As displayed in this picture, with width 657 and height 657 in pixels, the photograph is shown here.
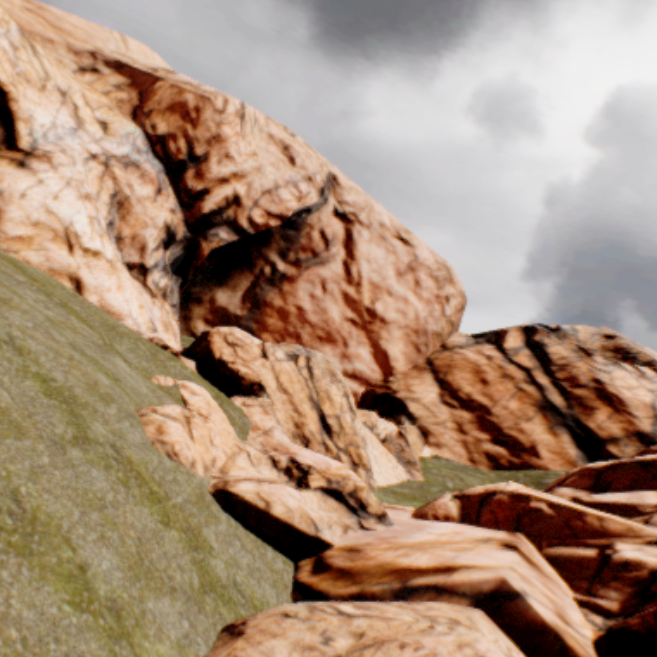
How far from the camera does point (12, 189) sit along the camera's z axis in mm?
20919

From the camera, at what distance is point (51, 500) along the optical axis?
813 cm

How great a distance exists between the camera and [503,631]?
10327 mm

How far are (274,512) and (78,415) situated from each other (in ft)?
15.7

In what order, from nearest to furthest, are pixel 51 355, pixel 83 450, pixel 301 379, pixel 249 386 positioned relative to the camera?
1. pixel 83 450
2. pixel 51 355
3. pixel 249 386
4. pixel 301 379

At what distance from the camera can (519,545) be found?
13978 millimetres

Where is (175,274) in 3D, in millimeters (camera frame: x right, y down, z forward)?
(-8849, -3129, 30771)

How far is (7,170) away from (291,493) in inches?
730

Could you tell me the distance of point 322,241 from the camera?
36875 mm

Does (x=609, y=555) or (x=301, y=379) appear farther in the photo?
(x=301, y=379)

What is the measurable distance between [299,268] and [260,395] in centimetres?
1622

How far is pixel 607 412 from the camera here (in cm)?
3529

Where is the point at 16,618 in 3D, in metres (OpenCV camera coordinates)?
(-3.71, 3.44, 6.09)

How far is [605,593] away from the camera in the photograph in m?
12.8

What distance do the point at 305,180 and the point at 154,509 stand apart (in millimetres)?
28111

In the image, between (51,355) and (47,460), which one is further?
(51,355)

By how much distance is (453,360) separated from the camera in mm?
39474

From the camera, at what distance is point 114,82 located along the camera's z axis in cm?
3130

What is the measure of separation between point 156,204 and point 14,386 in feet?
67.7

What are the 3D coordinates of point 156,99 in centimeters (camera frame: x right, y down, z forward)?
(-991, -1309, 3065)

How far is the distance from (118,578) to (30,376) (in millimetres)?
4833

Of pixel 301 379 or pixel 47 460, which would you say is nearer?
pixel 47 460

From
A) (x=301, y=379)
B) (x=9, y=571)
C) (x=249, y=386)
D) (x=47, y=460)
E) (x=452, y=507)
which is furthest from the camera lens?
(x=301, y=379)
